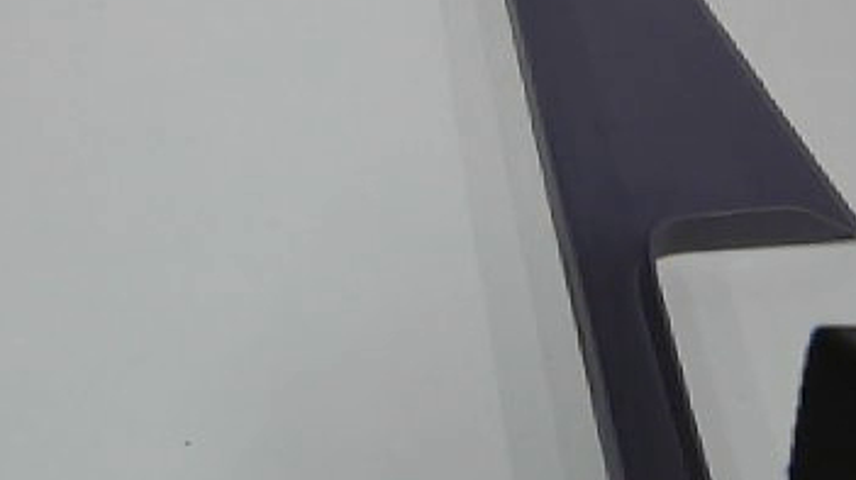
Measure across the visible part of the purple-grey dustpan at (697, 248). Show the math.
True size ≈ 11.8 cm
Edges: (567, 277), (855, 215)
Apparent size = √((855 - 567)² + (277 - 215)²) = 295 px
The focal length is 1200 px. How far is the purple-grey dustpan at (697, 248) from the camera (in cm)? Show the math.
Depth = focal length · true size / apparent size = 1200 · 11.8 / 295 = 48.0 cm
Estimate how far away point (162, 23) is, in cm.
54.8
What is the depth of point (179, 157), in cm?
49.6
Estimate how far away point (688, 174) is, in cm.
48.2
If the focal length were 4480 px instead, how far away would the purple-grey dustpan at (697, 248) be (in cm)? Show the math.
Depth = focal length · true size / apparent size = 4480 · 11.8 / 295 = 179.2 cm
